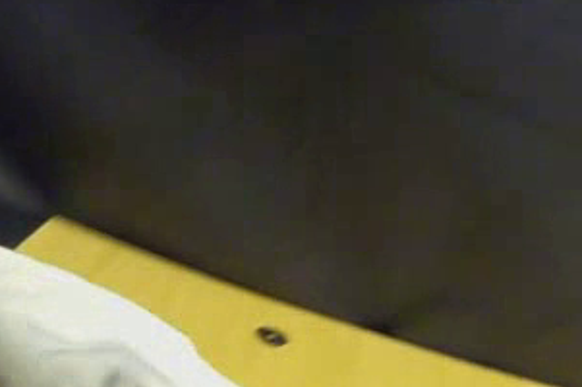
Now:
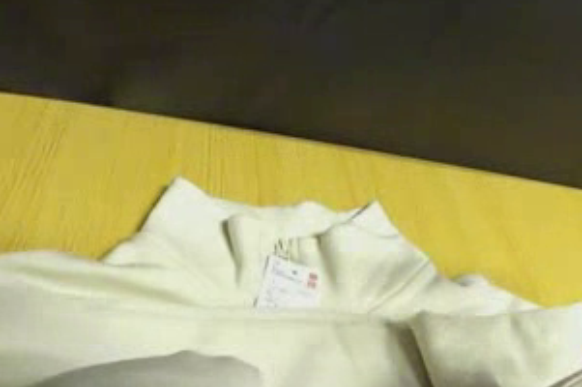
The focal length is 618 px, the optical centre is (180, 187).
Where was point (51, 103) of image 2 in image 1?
[339, 325]
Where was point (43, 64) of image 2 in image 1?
[369, 290]
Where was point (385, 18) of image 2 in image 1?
out of view
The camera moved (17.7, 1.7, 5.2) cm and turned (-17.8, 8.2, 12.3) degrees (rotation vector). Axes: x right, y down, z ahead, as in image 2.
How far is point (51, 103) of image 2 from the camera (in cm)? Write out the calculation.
Same point in image 1: (339, 325)
Lens distortion: too large to triangulate
Estimated depth ≈ 46.3 cm
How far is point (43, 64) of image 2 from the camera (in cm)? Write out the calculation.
Same point in image 1: (369, 290)
Lens distortion: too large to triangulate
Estimated depth ≈ 42.3 cm
